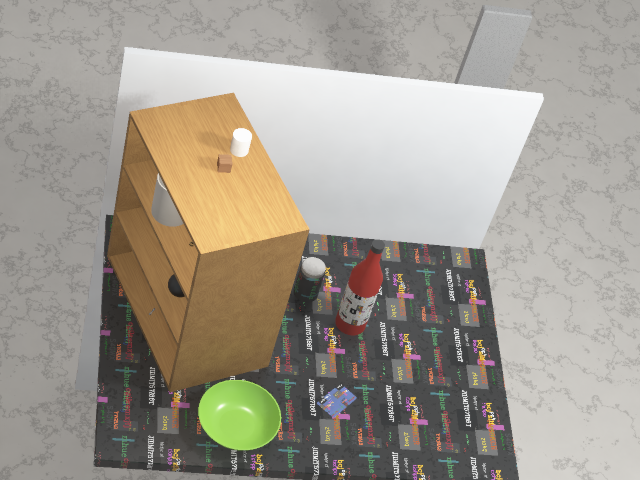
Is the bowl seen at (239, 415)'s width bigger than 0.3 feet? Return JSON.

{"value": true}

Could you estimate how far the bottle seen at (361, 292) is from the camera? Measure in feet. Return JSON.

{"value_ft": 12.2}

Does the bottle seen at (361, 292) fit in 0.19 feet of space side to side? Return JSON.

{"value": false}

